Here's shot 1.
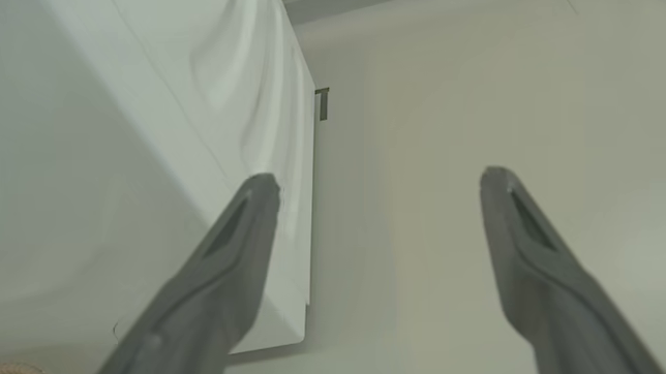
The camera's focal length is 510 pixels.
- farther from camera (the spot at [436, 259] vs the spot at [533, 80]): The spot at [533, 80].
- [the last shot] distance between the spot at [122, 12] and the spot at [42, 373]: 0.321 m.
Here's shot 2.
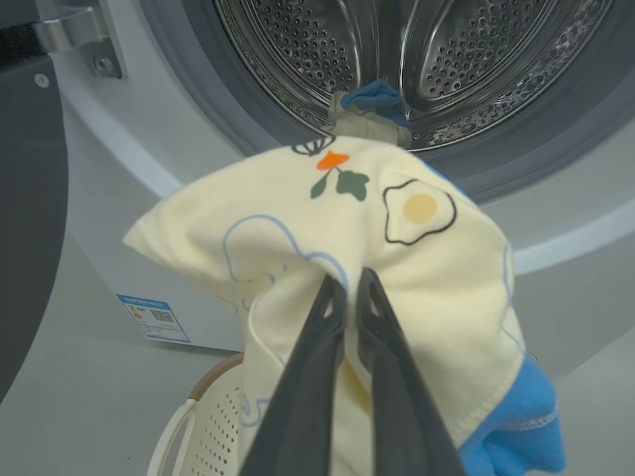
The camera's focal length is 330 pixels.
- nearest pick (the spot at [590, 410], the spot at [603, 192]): The spot at [603, 192].
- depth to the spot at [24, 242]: 0.196 m.
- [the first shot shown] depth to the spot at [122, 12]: 0.304 m.
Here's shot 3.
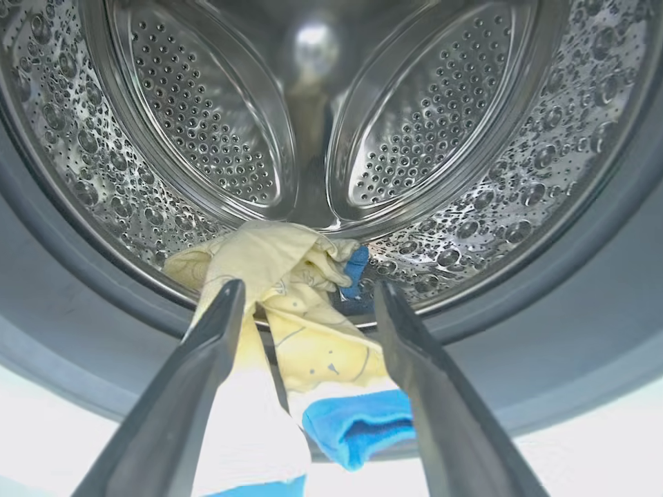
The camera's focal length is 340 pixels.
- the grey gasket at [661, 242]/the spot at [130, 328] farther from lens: The spot at [130, 328].
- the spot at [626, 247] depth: 0.129 m.
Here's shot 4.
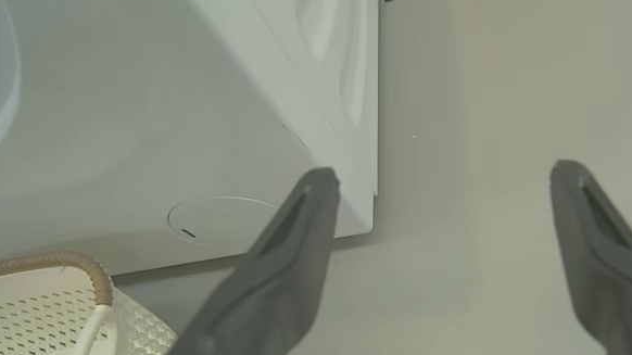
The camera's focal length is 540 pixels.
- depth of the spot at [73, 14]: 0.306 m.
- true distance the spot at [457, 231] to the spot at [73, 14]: 0.347 m.
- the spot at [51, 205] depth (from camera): 0.487 m.
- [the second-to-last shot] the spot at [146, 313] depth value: 0.223 m.
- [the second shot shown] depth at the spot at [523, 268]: 0.273 m.
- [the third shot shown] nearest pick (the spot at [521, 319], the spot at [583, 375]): The spot at [583, 375].
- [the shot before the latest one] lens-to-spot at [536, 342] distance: 0.159 m.
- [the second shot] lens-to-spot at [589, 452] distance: 0.393 m.
